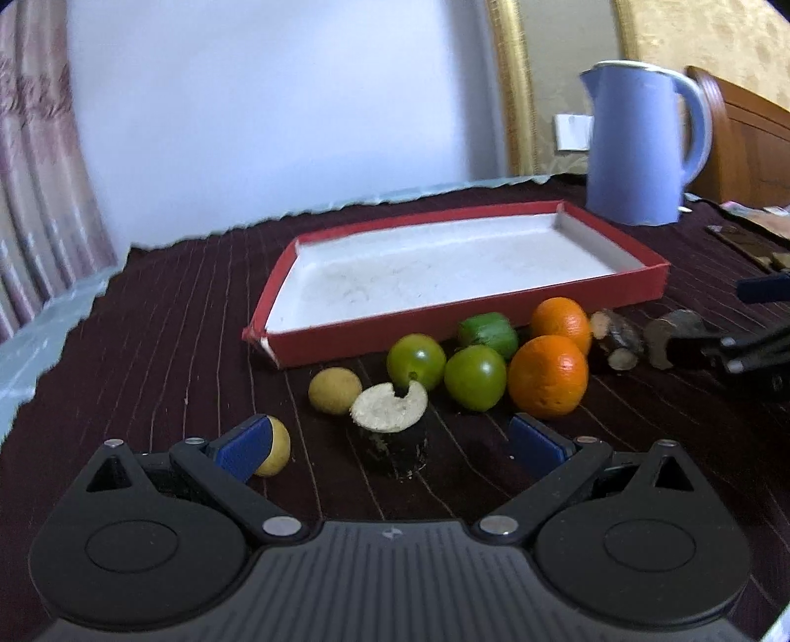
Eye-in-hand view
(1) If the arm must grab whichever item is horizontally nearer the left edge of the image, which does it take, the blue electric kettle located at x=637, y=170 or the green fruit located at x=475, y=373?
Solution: the green fruit
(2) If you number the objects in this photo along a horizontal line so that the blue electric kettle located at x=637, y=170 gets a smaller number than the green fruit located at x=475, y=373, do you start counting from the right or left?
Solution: right
